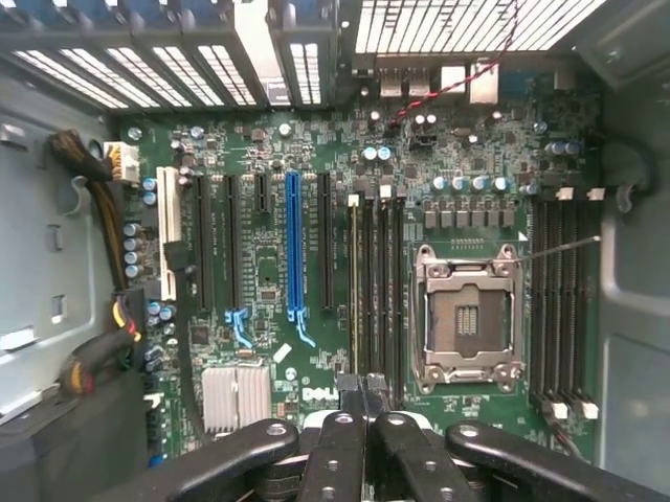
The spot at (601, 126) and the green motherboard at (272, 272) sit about 9.6 inches from each other.
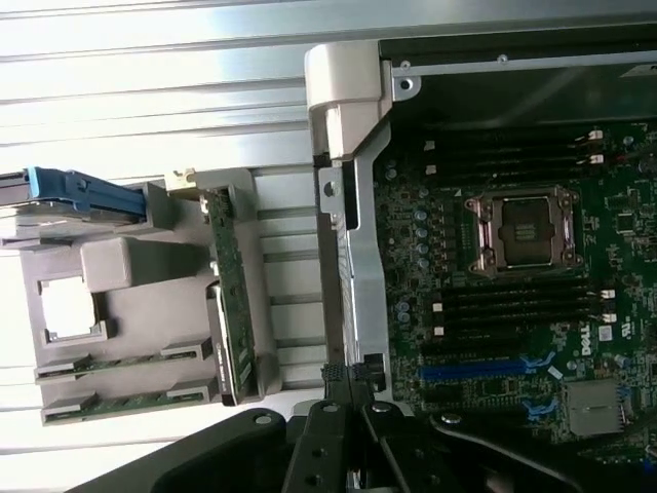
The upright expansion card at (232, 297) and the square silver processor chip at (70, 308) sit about 6.2 inches from each other.
